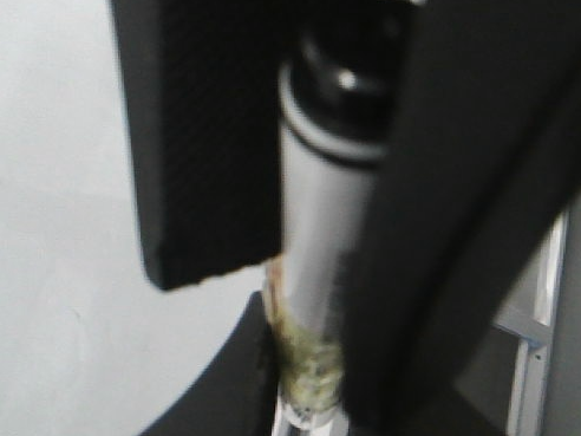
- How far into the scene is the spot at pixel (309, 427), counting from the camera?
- approx. 122 mm
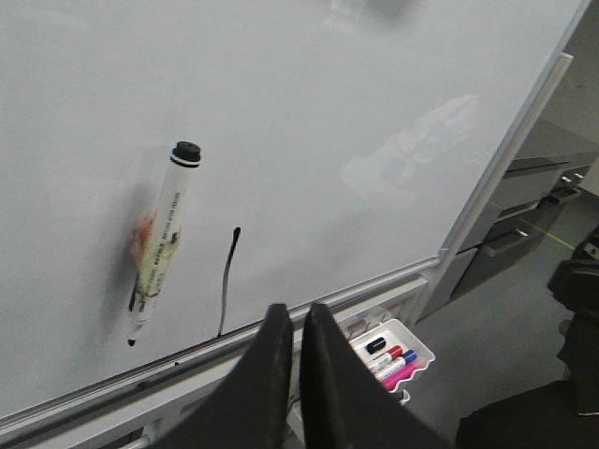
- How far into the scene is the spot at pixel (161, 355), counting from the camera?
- approx. 350 mm
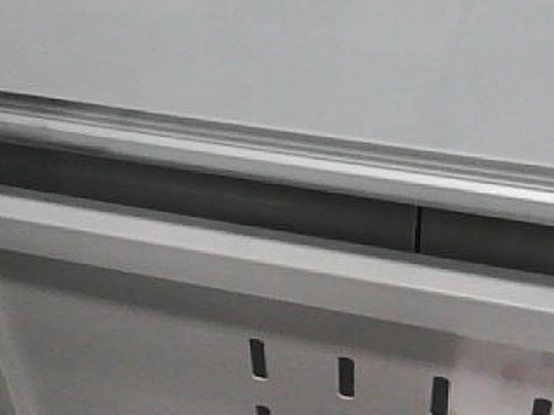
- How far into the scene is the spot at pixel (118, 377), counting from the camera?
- approx. 405 mm
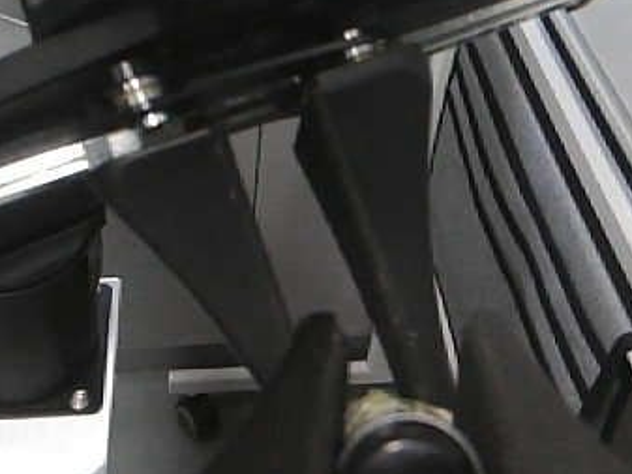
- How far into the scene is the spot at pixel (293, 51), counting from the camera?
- approx. 166 mm
